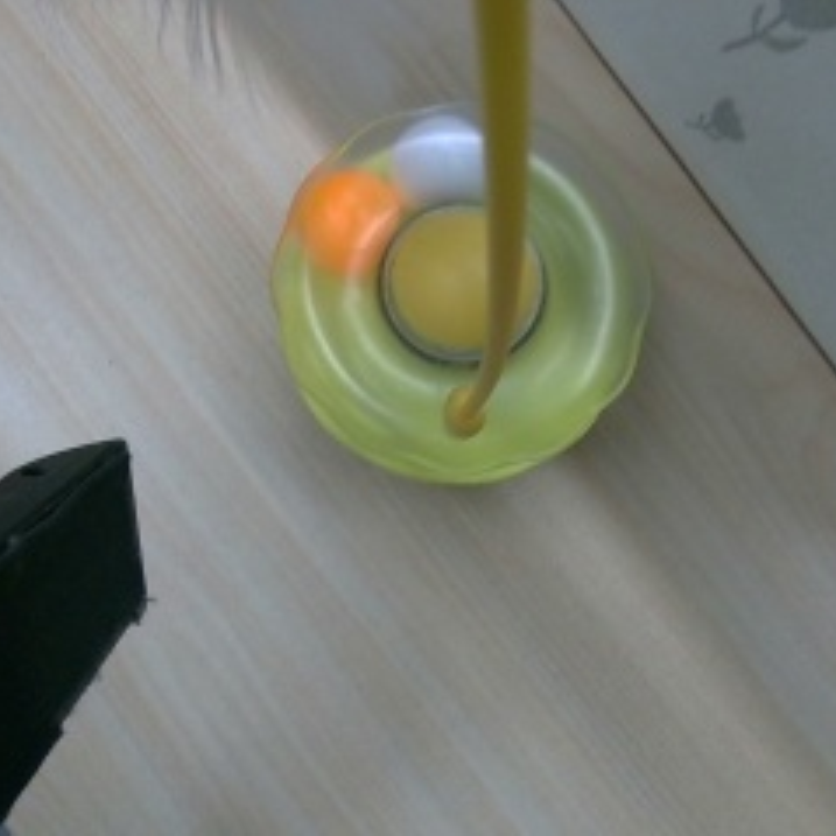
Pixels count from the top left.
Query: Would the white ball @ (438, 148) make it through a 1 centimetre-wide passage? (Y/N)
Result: N
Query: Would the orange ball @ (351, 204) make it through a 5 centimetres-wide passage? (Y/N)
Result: Y
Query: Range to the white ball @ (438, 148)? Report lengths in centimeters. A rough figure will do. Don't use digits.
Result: eighteen centimetres
